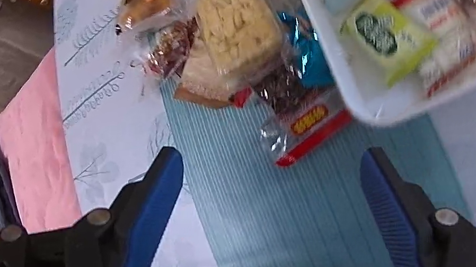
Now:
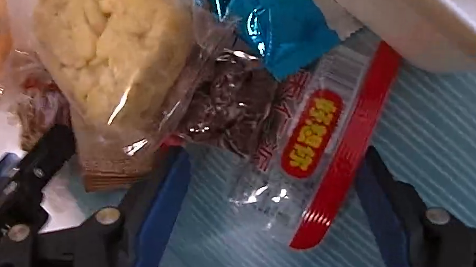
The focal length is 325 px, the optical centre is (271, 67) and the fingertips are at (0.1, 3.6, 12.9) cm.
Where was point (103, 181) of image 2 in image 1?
[190, 96]
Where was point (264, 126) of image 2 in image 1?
[292, 106]
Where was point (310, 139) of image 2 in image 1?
[307, 121]
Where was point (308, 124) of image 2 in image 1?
[310, 115]
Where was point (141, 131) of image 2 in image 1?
[237, 81]
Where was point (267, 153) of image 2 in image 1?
[286, 118]
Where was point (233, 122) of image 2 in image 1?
[280, 98]
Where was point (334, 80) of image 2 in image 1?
[329, 101]
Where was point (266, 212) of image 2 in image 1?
[273, 143]
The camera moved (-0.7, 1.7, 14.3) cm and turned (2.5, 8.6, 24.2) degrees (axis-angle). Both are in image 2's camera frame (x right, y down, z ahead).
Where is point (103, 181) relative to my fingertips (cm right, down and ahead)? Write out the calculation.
Same point in image 1: (190, 96)
Lens distortion: too large to triangulate
Estimated depth ≈ 14.7 cm
Right of the camera ≈ -8.9 cm
Down from the camera ≈ 6.0 cm
From the fingertips = (right, down, depth) - fingertips = (-8.9, 6.0, 14.7) - (0.1, 3.6, 12.9) = (-9.0, 2.4, 1.8) cm
Would closing now pinch that exact spot? no
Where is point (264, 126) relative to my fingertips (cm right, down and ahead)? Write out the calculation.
Same point in image 1: (292, 106)
Lens distortion: small
With the camera's turn undone = (292, 106) rotated by (-2.5, -8.6, -24.2) degrees = (262, 118)
Disparity in y = 118 - 126 = -8 px, too small to triangulate
Estimated depth ≈ 11.9 cm
Right of the camera = (x - centre x) × depth / focal length = (264 - 271) × 11.9 / 325 = -0.3 cm
Down from the camera = (y - centre y) × depth / focal length = (126 - 67) × 11.9 / 325 = 2.2 cm
From the fingertips = (right, down, depth) - fingertips = (-0.3, 2.2, 11.9) - (0.1, 3.6, 12.9) = (-0.4, -1.4, -1.0) cm
Would closing now pinch that exact spot? maybe
